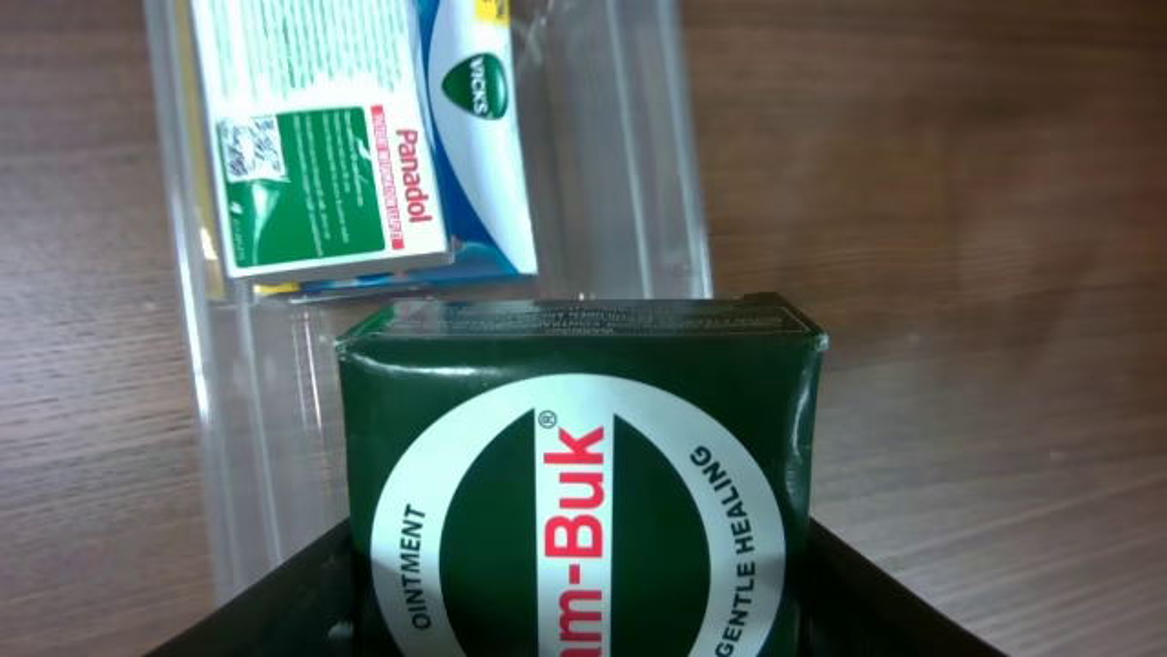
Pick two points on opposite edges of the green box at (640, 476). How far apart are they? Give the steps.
Actual size: about 6.1 cm
Edge pixels: (351, 481), (808, 474)
Size in pixels = sqrt((808 - 351)^2 + (481 - 474)^2) = 457 px
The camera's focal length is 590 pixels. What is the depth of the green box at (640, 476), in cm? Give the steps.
Distance from the camera = focal length * actual size / size in pixels = 590 * 6.1 / 457 = 7.9 cm
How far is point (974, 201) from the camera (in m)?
0.324
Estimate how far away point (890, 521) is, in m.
0.301
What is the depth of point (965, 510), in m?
0.314
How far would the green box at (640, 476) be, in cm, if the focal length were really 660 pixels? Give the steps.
Distance from the camera = focal length * actual size / size in pixels = 660 * 6.1 / 457 = 8.8 cm
